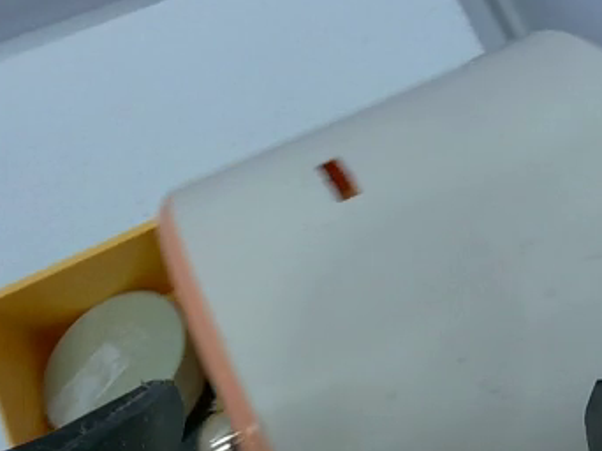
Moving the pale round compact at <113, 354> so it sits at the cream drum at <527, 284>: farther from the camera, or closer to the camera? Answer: closer
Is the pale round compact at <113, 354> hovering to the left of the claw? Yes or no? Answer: yes
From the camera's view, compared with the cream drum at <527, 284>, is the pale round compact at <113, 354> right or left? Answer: left
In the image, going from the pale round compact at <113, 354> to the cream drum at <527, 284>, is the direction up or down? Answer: up
